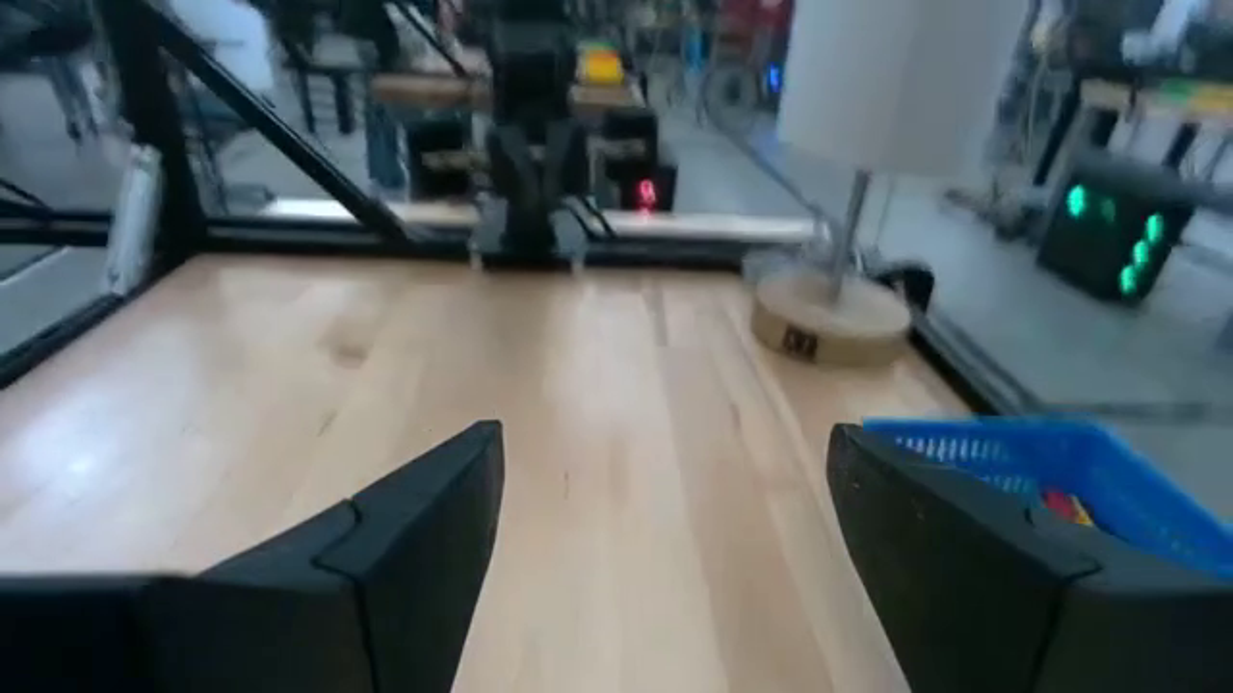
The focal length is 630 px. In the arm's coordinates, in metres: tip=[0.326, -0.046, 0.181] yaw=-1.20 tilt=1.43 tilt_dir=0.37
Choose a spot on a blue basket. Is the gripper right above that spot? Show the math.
Blue basket: at (1029, 455)
Where the gripper would land: below the image
Offset right in the image ~ 0.252 m
Offset up in the image ~ 0.217 m
Image right, in the arm's axes = (cos(yaw), sin(yaw)) = (cos(-1.20), sin(-1.20)) = (0.362, -0.932)
Image up, in the arm's axes = (-sin(yaw), cos(yaw)) = (0.932, 0.362)
Move = offset right * image right + offset up * image up = 0.252 * (0.362, -0.932) + 0.217 * (0.932, 0.362) = (0.293, -0.156) m
Goal = tip + move = (0.326, -0.046) + (0.293, -0.156) = (0.619, -0.202) m
Distance to move = sqrt(0.293**2 + (-0.156)**2) = 0.332 m
Lined up (within 0.02 m)? 0.332 >= 0.02, so no
